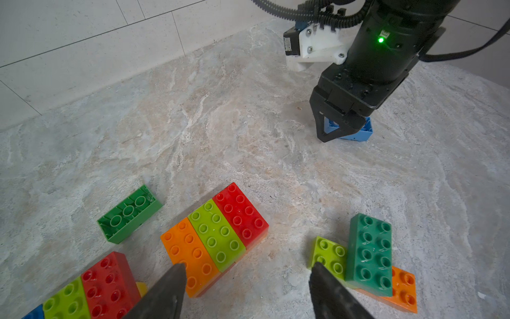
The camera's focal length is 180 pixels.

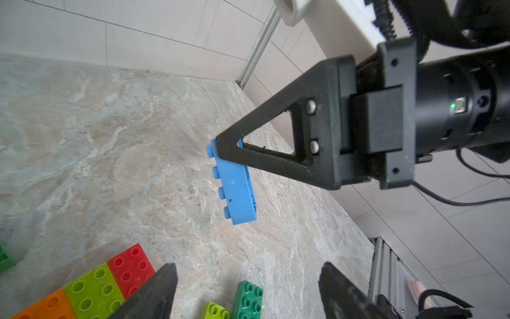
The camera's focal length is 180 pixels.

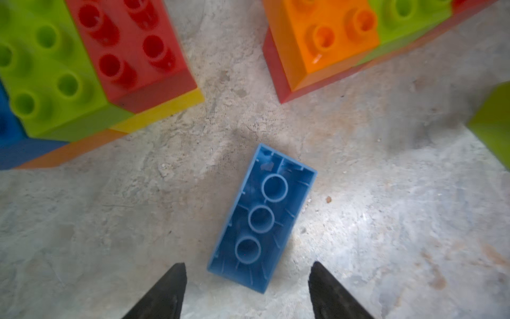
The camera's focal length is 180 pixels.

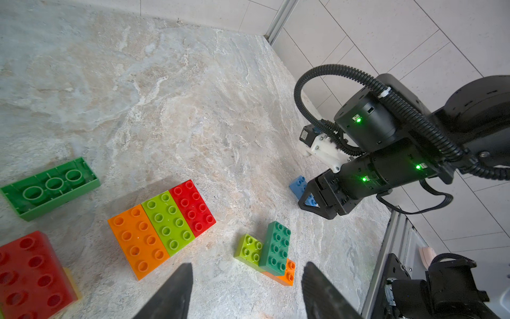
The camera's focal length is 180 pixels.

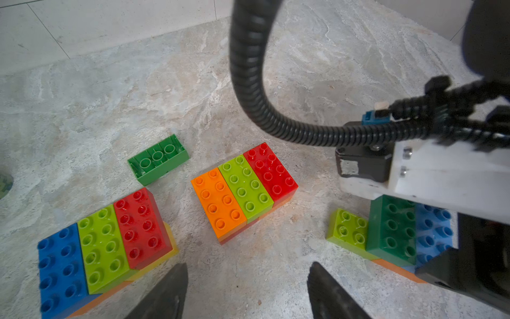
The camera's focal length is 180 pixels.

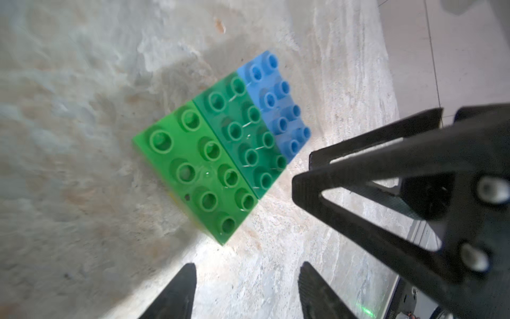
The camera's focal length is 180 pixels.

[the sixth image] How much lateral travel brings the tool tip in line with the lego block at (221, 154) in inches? 0.6 inches left
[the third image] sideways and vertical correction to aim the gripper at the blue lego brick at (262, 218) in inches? 0.3 inches right, 0.9 inches up
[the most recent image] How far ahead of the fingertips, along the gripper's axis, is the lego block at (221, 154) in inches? 1.3 inches
